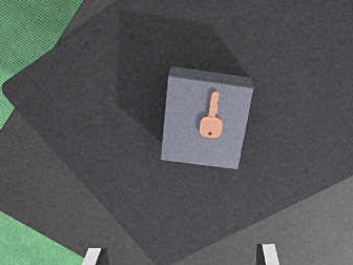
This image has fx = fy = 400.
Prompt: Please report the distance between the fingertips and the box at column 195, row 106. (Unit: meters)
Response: 0.252

